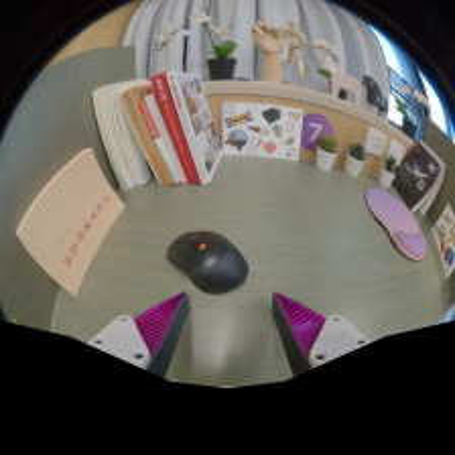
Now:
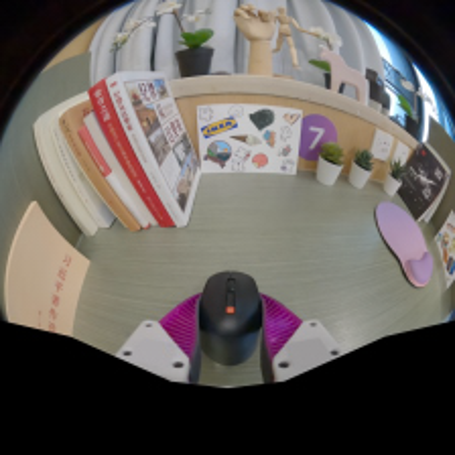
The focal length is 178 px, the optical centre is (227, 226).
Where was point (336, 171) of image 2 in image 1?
[331, 159]
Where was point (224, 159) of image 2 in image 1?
[241, 144]
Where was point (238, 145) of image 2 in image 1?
[253, 134]
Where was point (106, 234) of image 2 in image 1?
[141, 189]
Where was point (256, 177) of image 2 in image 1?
[266, 160]
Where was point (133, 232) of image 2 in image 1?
[165, 187]
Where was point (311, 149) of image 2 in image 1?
[311, 141]
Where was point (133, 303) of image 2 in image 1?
[160, 230]
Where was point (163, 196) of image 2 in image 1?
[196, 157]
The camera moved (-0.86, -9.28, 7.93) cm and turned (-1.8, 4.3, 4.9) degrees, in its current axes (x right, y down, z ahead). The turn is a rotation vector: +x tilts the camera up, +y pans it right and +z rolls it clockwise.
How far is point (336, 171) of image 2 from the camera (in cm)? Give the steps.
In image 1: (331, 159)
Lens distortion: too large to triangulate
Depth by eye ≈ 31.3 cm
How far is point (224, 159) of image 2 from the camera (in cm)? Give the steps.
In image 1: (241, 144)
Lens distortion: too large to triangulate
Depth by eye ≈ 35.4 cm
